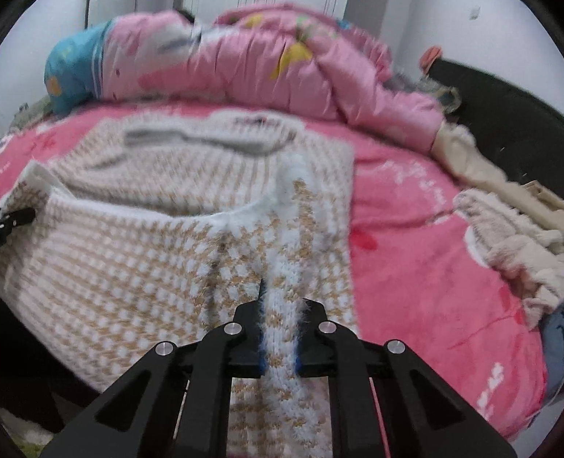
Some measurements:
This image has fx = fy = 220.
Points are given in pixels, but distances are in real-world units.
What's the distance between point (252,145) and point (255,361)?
24.1 cm
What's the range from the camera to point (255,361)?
6.3 cm
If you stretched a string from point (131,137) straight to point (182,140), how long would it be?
9.1 cm
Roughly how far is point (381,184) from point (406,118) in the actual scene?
23.7 cm
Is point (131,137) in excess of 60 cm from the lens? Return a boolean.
false
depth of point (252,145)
25.5 cm
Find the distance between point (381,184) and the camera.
30.6 cm
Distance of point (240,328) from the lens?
7.5 cm
